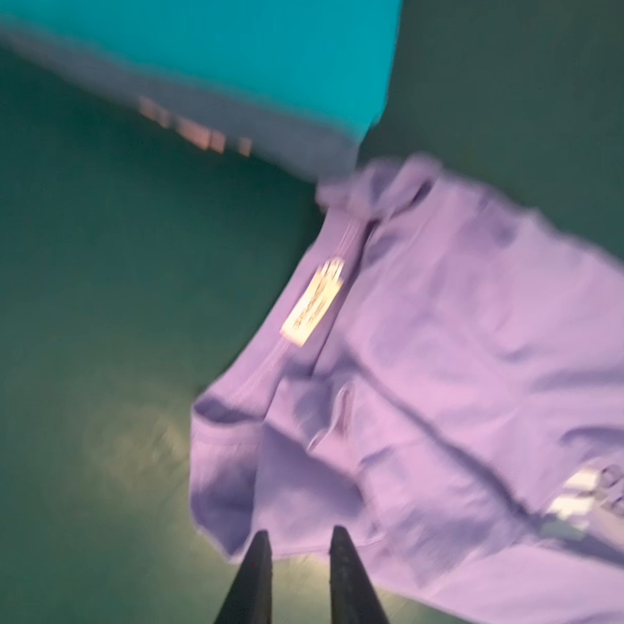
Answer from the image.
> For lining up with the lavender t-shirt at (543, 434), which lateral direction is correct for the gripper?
right
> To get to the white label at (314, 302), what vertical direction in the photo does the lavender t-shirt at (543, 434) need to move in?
up
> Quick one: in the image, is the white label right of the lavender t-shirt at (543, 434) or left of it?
left
